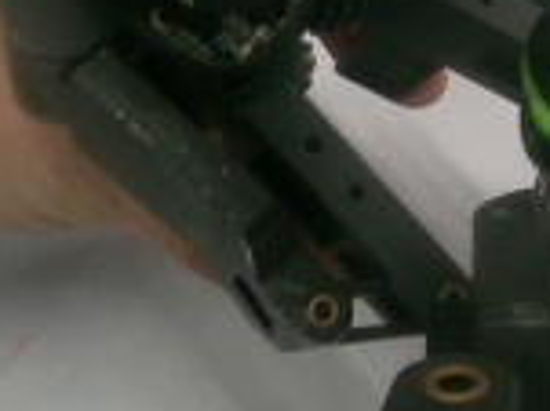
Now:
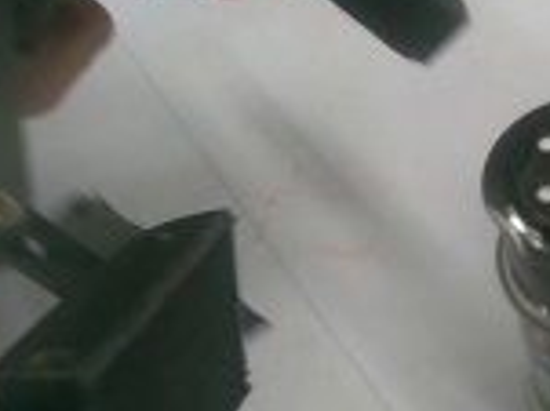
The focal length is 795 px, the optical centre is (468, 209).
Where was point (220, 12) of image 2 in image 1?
out of view
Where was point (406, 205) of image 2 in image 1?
[412, 150]
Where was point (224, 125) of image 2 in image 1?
hidden
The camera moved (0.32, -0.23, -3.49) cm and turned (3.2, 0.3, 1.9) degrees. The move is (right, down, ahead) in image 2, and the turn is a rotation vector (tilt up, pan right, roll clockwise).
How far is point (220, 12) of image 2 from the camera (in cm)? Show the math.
Match in image 1: out of view, so can't triangulate
Estimated depth ≈ 35.3 cm
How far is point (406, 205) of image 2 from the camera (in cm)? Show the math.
Match in image 1: (412, 150)
Lens distortion: small
Without the rotation = (412, 150) rotated by (-3.2, -0.3, -1.9) degrees = (407, 196)
Shift in y = 196 - 205 = -9 px, too small to triangulate
Estimated depth ≈ 27.7 cm
